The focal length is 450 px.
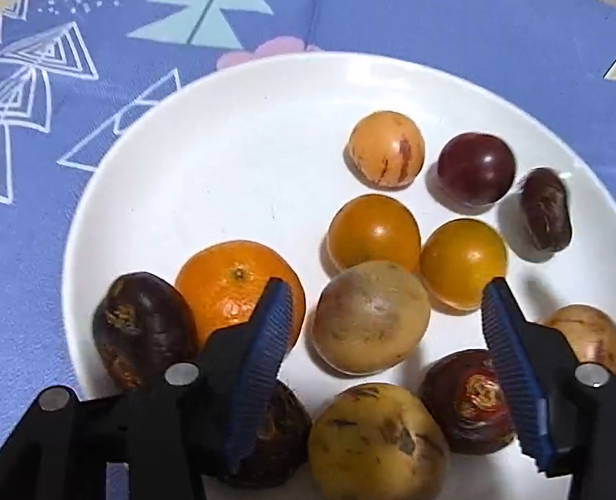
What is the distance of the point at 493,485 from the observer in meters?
0.142

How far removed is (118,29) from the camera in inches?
11.22

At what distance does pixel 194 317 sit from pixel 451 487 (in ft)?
0.357

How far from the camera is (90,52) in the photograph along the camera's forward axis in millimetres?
270

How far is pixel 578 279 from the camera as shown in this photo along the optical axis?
0.637 ft

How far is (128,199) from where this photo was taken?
7.25 inches

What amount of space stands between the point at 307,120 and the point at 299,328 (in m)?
0.123

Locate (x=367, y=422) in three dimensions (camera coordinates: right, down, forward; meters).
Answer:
(0.015, 0.049, 0.121)

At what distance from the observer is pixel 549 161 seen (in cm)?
21.8

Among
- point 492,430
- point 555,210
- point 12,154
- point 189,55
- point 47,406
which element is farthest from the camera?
point 189,55

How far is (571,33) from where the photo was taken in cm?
35.9

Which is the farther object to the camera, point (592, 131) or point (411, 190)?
point (592, 131)

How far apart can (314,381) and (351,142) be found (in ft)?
0.379

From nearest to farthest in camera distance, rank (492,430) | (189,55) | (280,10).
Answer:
(492,430) → (189,55) → (280,10)

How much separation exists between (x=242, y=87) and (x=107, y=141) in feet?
0.274

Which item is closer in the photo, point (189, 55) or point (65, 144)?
point (65, 144)

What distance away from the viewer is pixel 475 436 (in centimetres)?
14.0

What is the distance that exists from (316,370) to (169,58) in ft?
0.725

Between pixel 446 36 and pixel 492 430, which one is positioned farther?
pixel 446 36

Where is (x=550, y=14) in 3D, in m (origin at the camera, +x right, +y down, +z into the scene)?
(0.251, -0.245, 0.374)

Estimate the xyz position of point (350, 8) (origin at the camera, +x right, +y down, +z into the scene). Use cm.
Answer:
(2.9, -19.1, 32.0)

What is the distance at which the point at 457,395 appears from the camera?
0.475 feet

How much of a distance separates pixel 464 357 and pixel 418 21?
0.286 m
